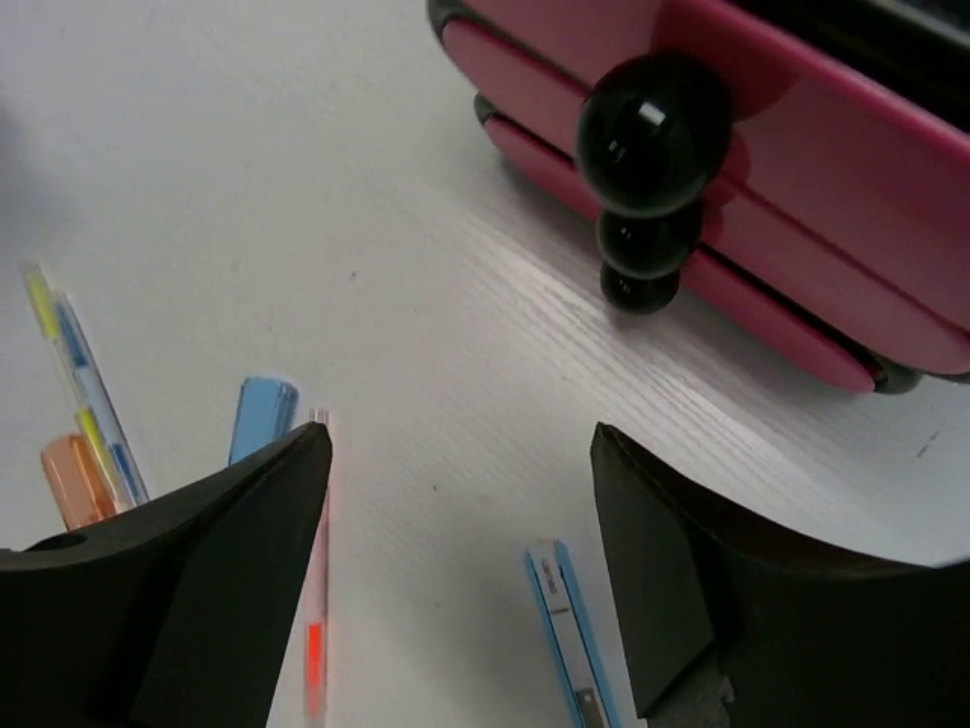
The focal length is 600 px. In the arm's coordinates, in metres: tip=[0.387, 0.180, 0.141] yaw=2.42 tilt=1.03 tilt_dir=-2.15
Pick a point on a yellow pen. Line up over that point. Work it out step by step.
Yellow pen: pixel (38, 291)
Where the gripper would land: (536, 444)
Gap right in the picture ≈ -0.295 m
Gap up in the picture ≈ 0.087 m
Picture right, in the arm's axes = (cos(yaw), sin(yaw)) = (cos(2.42), sin(2.42)) = (-0.751, 0.661)
Picture up, in the arm's axes = (-sin(yaw), cos(yaw)) = (-0.661, -0.751)
Move = gap right × picture right + gap up × picture up = -0.295 × (-0.751, 0.661) + 0.087 × (-0.661, -0.751) = (0.164, -0.260) m
New position = tip + move = (0.387, 0.180) + (0.164, -0.260) = (0.551, -0.080) m
Length of the move = √(0.164² + (-0.260)²) = 0.307 m
Lined up already (within 0.02 m)? 0.307 ≥ 0.02, so no
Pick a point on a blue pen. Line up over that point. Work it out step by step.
Blue pen: pixel (85, 372)
Where the gripper would land: (536, 444)
Gap right in the picture ≈ -0.257 m
Gap up in the picture ≈ 0.039 m
Picture right, in the arm's axes = (cos(yaw), sin(yaw)) = (cos(2.42), sin(2.42)) = (-0.751, 0.661)
Picture up, in the arm's axes = (-sin(yaw), cos(yaw)) = (-0.661, -0.751)
Move = gap right × picture right + gap up × picture up = -0.257 × (-0.751, 0.661) + 0.039 × (-0.661, -0.751) = (0.167, -0.199) m
New position = tip + move = (0.387, 0.180) + (0.167, -0.199) = (0.554, -0.019) m
Length of the move = √(0.167² + (-0.199)²) = 0.260 m
Lined up already (within 0.02 m)? 0.260 ≥ 0.02, so no
